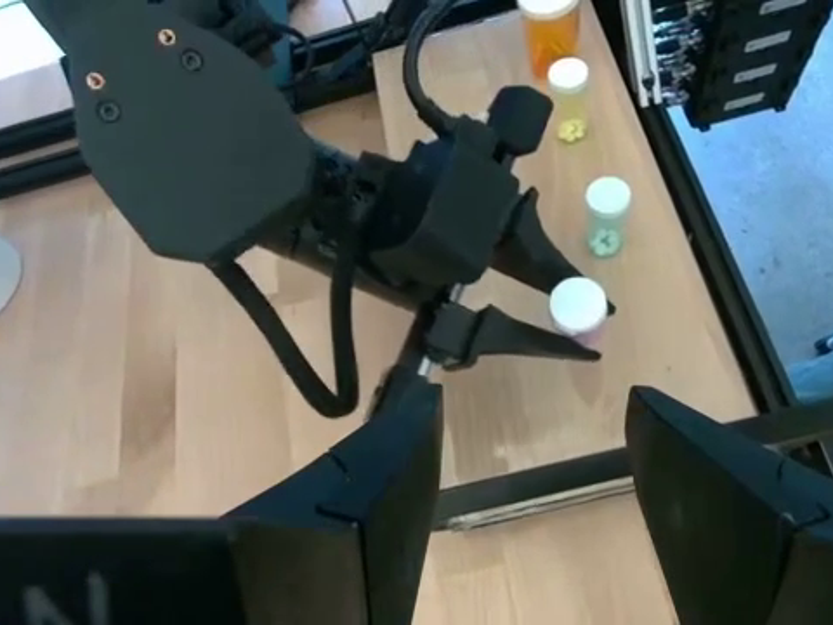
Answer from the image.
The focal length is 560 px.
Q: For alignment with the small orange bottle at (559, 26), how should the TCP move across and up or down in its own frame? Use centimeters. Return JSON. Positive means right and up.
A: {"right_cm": 4.3, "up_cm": 11.7}
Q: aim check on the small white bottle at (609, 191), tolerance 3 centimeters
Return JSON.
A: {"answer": false}
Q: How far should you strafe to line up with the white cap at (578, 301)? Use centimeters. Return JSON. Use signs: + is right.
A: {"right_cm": 3.3}
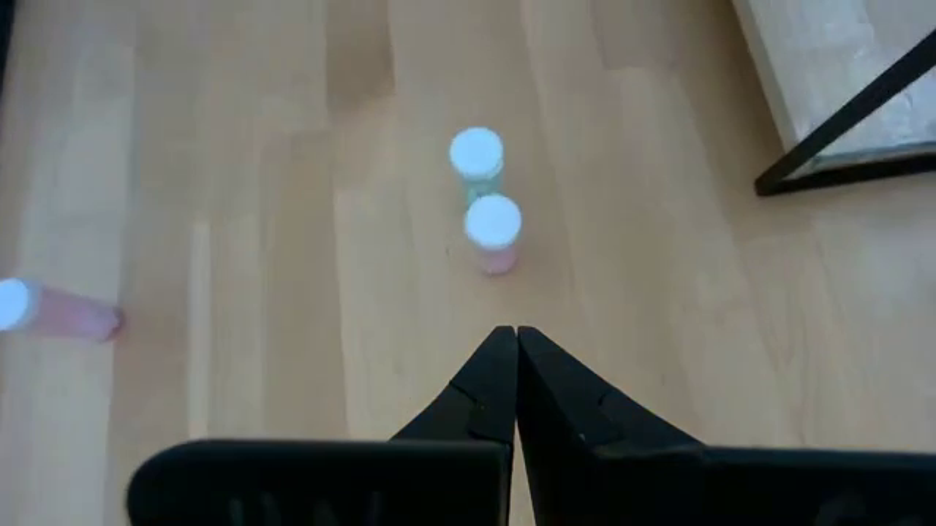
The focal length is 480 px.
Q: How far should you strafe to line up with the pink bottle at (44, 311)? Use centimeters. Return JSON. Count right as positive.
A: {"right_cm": -22.9}
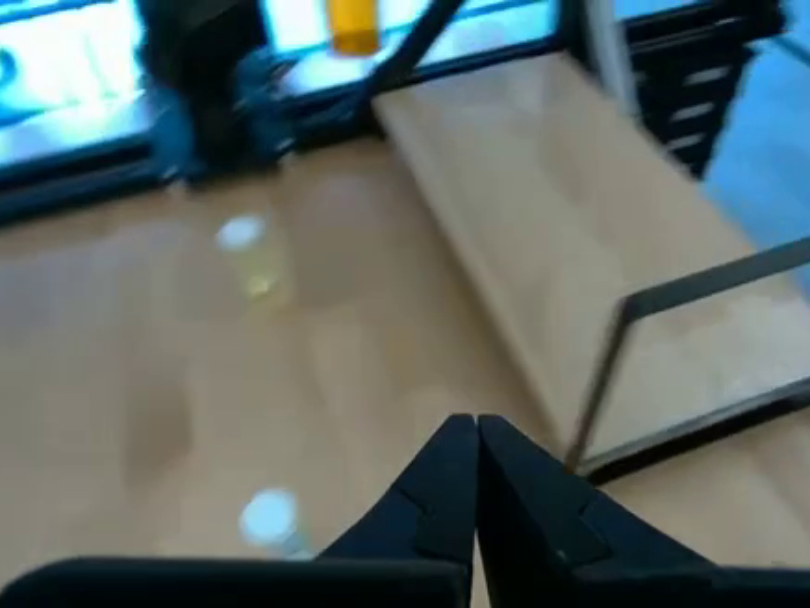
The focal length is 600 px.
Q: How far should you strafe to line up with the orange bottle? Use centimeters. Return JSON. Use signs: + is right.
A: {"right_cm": -5.5}
